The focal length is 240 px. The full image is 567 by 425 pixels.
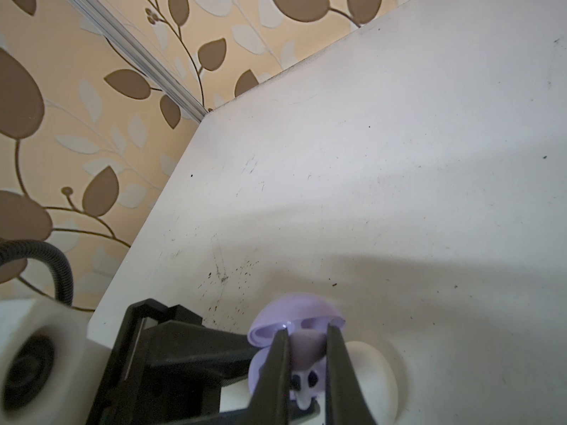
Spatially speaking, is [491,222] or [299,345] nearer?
[299,345]

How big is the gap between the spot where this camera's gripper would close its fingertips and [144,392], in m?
0.092

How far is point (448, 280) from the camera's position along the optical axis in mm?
159

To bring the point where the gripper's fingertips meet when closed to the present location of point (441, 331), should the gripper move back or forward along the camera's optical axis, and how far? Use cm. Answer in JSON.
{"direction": "forward", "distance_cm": 5.3}

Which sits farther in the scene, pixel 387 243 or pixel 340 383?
pixel 387 243

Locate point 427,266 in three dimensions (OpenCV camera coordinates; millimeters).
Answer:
(109, 38, 171)

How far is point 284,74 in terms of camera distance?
52.9 cm

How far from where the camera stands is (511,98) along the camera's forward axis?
193 millimetres

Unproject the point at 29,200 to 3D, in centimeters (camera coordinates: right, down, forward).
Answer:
(-47.3, -2.1, 48.7)

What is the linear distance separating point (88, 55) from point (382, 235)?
2.412 ft

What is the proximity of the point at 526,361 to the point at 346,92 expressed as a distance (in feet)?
1.107

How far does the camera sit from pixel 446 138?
21.3 centimetres

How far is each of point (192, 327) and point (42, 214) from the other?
0.545m

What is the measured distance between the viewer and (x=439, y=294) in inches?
6.23

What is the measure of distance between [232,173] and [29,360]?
36.7cm

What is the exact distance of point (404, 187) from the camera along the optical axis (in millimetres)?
214

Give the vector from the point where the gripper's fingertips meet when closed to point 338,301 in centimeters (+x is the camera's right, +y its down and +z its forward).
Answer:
(3.9, 2.1, 10.5)

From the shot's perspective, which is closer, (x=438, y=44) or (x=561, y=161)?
(x=561, y=161)

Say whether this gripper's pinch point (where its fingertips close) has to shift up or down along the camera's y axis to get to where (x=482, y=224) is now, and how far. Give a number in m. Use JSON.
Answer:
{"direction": "up", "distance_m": 0.041}

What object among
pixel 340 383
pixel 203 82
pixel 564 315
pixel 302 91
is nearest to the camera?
pixel 340 383

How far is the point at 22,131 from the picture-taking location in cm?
48.8

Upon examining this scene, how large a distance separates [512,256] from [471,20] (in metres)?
0.291

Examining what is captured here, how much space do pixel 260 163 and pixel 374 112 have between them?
18.7 cm

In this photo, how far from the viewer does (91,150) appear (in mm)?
566

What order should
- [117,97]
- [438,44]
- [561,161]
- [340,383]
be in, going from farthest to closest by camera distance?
[117,97] → [438,44] → [561,161] → [340,383]

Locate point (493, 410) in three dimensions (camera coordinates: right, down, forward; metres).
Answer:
(0.112, 0.099, 0.120)

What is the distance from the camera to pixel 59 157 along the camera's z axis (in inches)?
20.58
